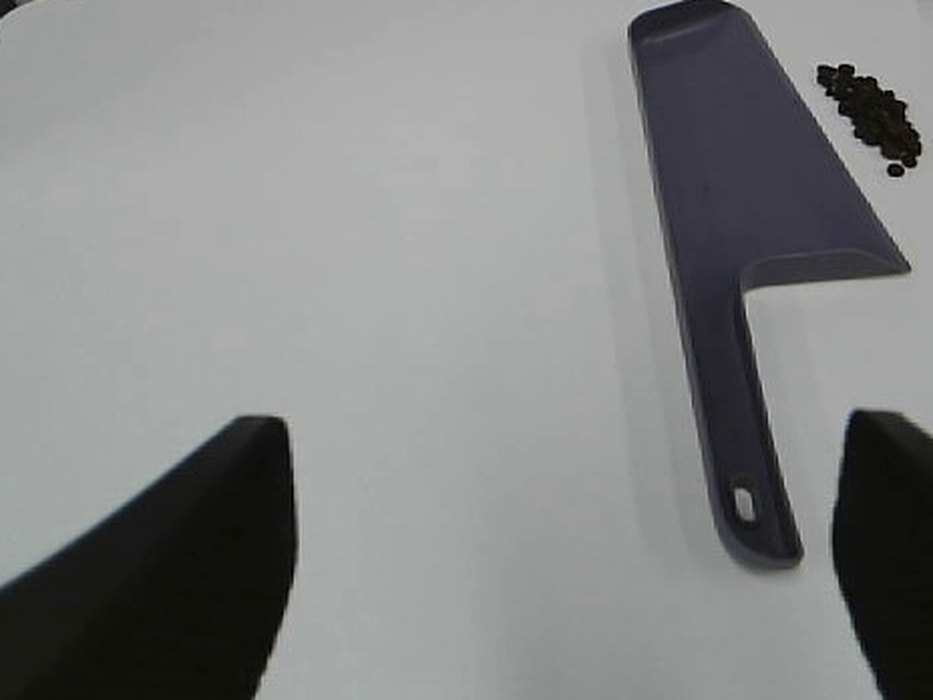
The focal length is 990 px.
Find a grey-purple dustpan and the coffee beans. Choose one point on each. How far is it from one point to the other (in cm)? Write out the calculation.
Grey-purple dustpan: at (738, 169), depth ≈ 53.8 cm
Coffee beans: at (873, 117), depth ≈ 56.5 cm
Gap across the image ≈ 8.7 cm
Depth gap = 56.5 − 53.8 = 2.7 cm
Straight-line distance = √(gap across the image² + depth gap²) = √(8.7² + 2.7²) = 9.1 cm
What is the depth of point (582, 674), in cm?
37.5
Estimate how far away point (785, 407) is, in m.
0.447
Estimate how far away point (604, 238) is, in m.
0.516
